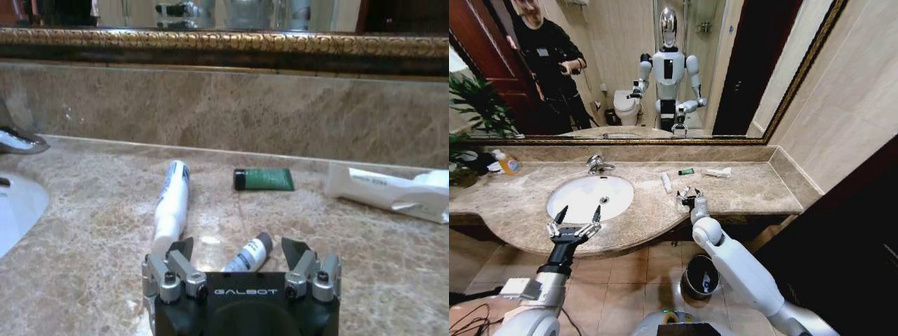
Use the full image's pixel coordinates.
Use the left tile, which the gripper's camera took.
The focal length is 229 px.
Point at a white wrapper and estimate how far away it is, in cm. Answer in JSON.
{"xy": [390, 190], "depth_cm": 32.1}
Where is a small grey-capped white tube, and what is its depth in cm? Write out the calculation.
Location: (249, 254)
Edge pixels: (242, 249), (260, 266)
Span in pixels = √((260 − 242)² + (266 − 249)²) = 25 px
Real span ≈ 2.6 cm
Depth = focal length × real span ÷ span in pixels = 229 × 2.6 ÷ 25 = 23.8 cm
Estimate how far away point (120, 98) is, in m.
0.49
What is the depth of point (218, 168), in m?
0.44
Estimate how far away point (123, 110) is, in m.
0.50
